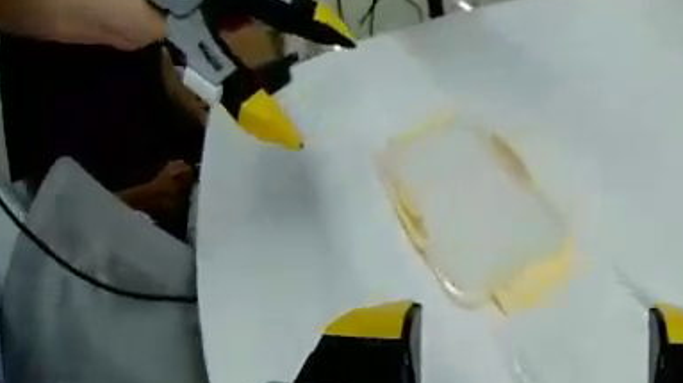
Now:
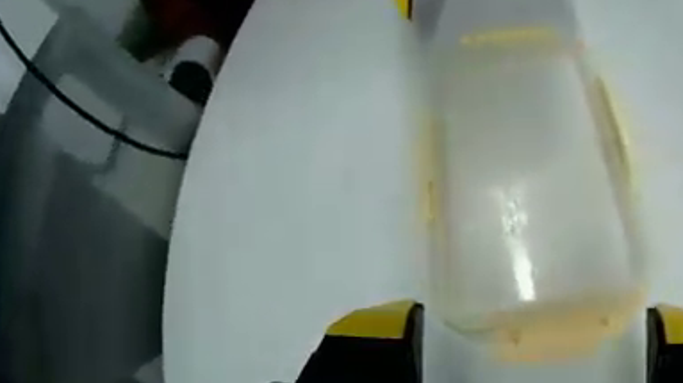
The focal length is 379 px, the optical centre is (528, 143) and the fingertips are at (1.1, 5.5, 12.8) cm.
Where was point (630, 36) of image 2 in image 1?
[502, 103]
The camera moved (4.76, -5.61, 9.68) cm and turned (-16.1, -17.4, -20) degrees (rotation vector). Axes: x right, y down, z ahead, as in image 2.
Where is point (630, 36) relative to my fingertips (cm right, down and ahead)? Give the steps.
Same point in image 1: (502, 103)
Lens distortion: too large to triangulate
Depth by eye ~ 26.1 cm
Right of the camera ~ 7.4 cm
Down from the camera ~ -7.8 cm
From the fingertips = (right, down, depth) - fingertips = (7.4, -7.8, 26.1) - (1.1, 5.5, 12.8) = (6.3, -13.3, 13.3) cm
Between the fingers? no
